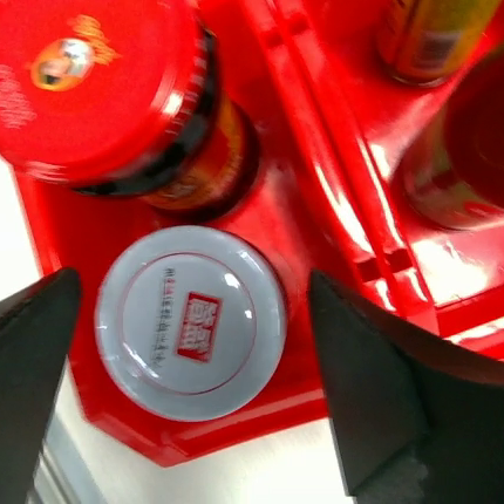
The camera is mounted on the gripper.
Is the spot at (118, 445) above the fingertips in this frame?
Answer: nope
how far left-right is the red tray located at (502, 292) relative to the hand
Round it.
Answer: right 5 inches
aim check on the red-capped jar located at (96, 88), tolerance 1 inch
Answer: nope
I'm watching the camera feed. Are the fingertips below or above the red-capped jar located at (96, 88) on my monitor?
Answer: below
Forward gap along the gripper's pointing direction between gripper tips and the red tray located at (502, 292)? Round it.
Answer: 1 inch
